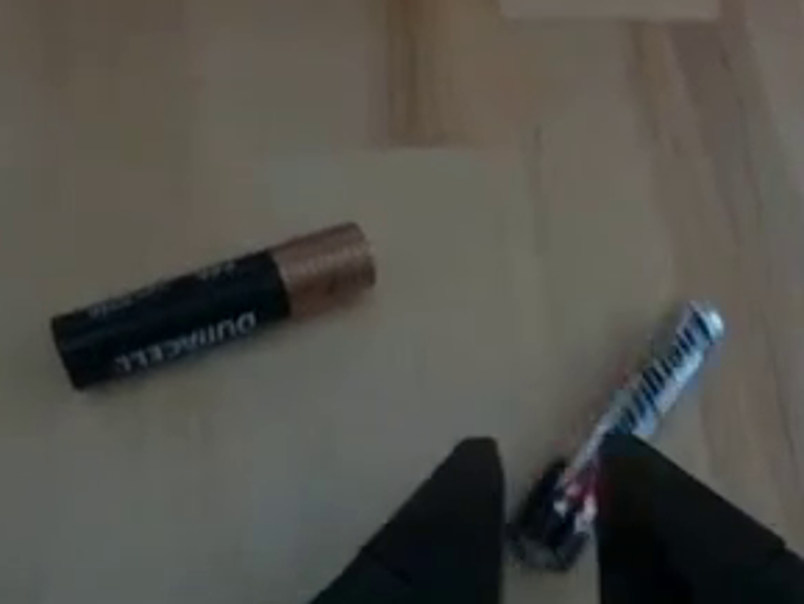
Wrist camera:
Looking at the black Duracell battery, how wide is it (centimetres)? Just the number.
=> 1.1
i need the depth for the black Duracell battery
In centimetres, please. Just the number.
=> 11.8
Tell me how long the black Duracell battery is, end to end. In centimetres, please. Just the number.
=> 4.3
